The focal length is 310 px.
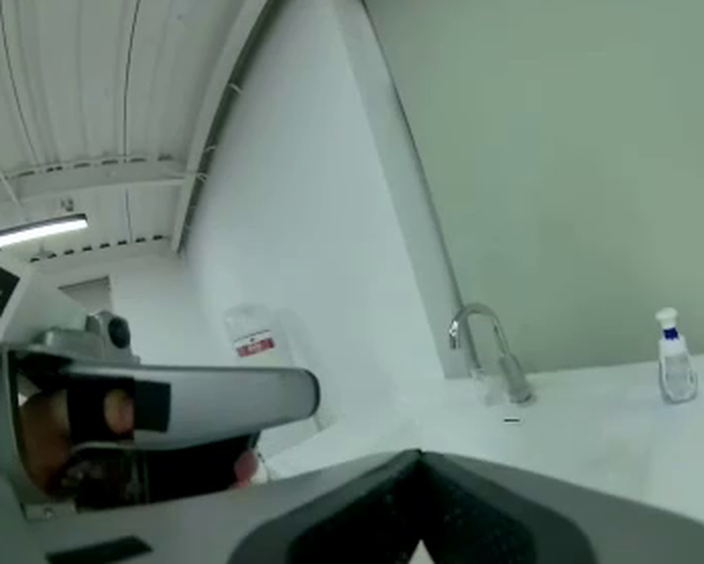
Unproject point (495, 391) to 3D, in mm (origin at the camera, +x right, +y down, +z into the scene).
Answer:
(327, 259, 633)

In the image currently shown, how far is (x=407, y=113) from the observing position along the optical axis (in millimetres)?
976

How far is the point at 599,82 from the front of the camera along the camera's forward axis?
49.1cm

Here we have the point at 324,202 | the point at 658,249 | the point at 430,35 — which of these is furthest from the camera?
the point at 324,202

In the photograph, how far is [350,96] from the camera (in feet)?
3.160

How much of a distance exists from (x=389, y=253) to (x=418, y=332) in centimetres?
25.2

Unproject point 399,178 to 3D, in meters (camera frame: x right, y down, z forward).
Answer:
(0.138, -0.322, 0.923)

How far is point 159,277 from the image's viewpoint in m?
3.362

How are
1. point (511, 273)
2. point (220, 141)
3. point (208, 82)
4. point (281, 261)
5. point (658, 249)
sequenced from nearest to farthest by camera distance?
point (658, 249) < point (511, 273) < point (281, 261) < point (208, 82) < point (220, 141)

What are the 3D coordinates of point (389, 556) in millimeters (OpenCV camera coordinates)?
(7, 87, 76)

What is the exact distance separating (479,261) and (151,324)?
137.30 inches

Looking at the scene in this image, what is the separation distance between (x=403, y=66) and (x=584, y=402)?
115.3 centimetres

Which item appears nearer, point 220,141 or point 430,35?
point 430,35

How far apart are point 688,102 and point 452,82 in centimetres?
63.8

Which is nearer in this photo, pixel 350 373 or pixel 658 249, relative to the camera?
pixel 658 249

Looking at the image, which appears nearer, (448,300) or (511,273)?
(511,273)

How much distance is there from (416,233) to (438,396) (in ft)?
1.573

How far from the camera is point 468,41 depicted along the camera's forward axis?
74.4 centimetres

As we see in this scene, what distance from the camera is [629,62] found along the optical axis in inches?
16.69

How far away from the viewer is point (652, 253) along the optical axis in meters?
0.457

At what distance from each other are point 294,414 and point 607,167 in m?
0.771

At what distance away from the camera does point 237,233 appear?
6.438 feet

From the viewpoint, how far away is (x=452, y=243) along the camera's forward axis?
0.900m
